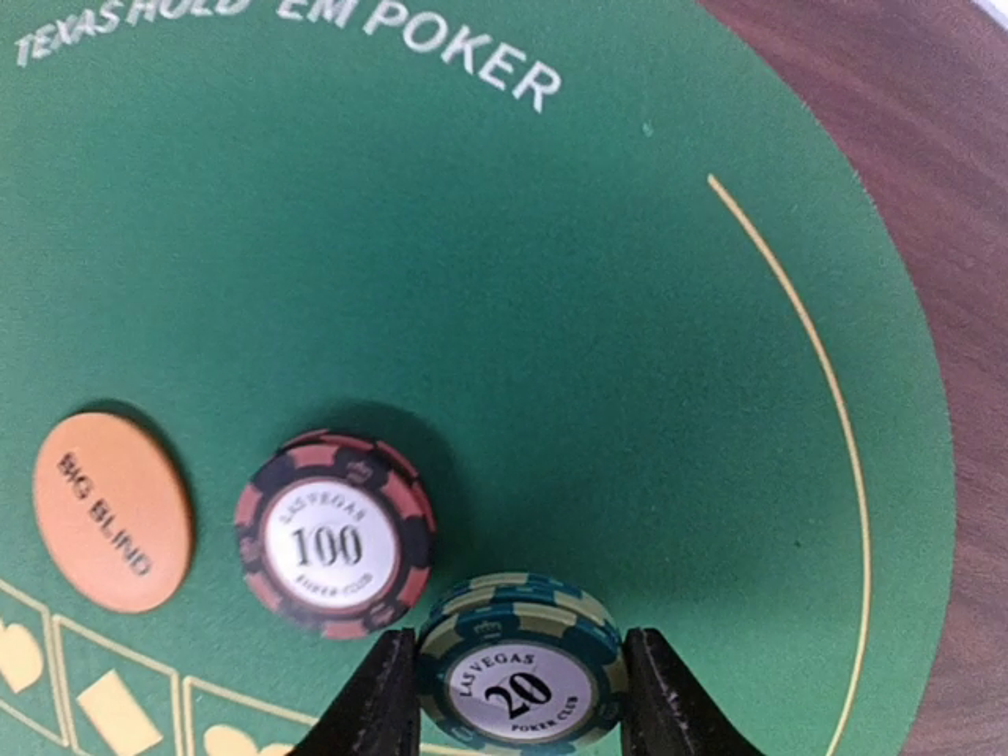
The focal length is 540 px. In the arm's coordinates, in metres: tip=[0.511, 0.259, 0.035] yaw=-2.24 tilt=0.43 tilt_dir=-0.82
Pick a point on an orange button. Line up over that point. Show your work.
Orange button: pixel (114, 515)
Spot straight below the gripper: (520, 660)
Error right in the picture ≈ -0.093 m
Error up in the picture ≈ 0.023 m
Picture right, in the arm's axes = (cos(yaw), sin(yaw)) = (cos(-2.24), sin(-2.24)) = (-0.620, -0.784)
Picture up, in the arm's axes = (-sin(yaw), cos(yaw)) = (0.784, -0.620)
Move = error right × picture right + error up × picture up = -0.093 × (-0.620, -0.784) + 0.023 × (0.784, -0.620) = (0.076, 0.059) m
Target = tip + move = (0.511, 0.259) + (0.076, 0.059) = (0.587, 0.318) m
Distance to move = √(0.076² + 0.059²) = 0.096 m
Already lined up (within 0.02 m)? 0.096 ≥ 0.02, so no
